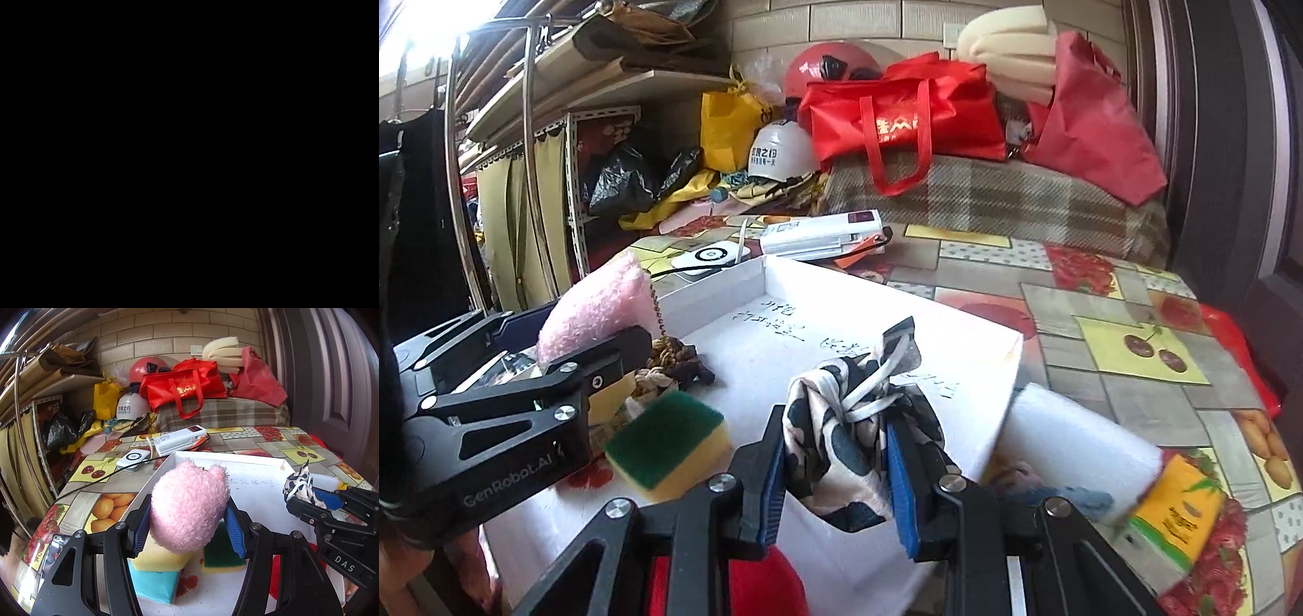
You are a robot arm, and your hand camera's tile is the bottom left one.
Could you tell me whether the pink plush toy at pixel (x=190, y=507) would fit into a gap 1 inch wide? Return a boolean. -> False
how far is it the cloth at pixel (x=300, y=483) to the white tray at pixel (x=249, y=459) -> ~6.1 inches
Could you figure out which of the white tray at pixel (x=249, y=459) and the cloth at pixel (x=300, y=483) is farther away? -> The white tray
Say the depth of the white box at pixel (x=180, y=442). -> ~15.1 inches
